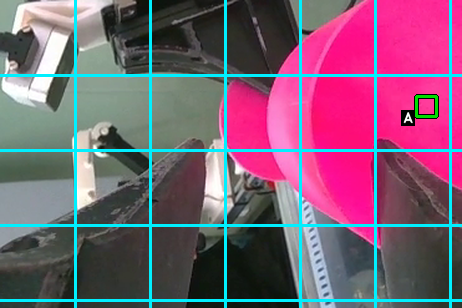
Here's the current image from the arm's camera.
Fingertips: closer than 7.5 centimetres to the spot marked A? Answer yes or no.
Yes
